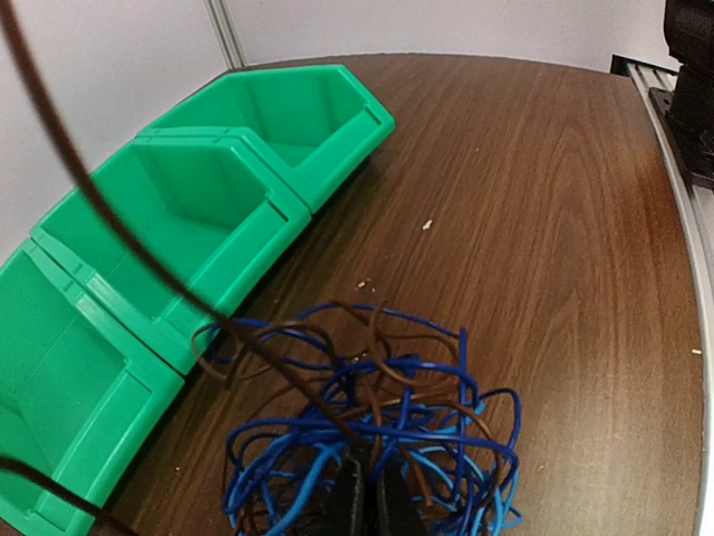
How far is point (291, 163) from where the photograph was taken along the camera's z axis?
32.4 cm

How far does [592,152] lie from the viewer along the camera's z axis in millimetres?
267

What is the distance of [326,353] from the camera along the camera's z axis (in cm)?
17.9

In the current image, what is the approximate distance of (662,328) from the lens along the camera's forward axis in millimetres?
161

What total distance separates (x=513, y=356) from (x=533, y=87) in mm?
340

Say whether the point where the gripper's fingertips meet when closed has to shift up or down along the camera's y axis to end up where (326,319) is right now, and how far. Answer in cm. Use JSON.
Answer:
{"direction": "up", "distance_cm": 3.0}

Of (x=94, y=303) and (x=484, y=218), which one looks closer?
(x=94, y=303)

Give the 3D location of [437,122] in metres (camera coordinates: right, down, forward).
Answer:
(0.068, -0.149, 0.332)

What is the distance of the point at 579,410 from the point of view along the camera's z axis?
0.484 feet

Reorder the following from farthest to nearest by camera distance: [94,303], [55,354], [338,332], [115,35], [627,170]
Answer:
1. [115,35]
2. [627,170]
3. [55,354]
4. [338,332]
5. [94,303]

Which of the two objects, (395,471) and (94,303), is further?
(94,303)

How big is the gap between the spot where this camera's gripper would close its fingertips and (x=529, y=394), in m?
0.10

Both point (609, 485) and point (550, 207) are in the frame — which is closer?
point (609, 485)

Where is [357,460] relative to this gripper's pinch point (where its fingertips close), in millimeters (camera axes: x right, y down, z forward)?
(-3, -7, -5)

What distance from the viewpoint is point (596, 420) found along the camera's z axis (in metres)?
0.14

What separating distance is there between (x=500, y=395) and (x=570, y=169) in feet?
0.64

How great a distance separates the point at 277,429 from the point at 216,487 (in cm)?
4.3

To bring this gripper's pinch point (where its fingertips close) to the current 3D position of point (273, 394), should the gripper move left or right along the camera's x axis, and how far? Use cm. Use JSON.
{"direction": "left", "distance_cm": 4.8}

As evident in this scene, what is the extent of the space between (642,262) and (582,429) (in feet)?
0.38

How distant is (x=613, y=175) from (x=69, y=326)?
0.45 meters

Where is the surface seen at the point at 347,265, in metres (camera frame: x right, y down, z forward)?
(-0.012, -0.009, 0.231)

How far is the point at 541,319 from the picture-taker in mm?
182

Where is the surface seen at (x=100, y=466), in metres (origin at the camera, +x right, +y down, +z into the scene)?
(-0.125, 0.088, 0.131)

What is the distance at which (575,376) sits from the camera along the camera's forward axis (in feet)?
0.52

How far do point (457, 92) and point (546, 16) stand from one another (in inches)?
8.79

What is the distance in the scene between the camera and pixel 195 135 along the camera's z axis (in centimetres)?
22.0

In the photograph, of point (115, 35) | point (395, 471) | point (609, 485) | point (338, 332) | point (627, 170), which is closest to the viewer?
point (395, 471)
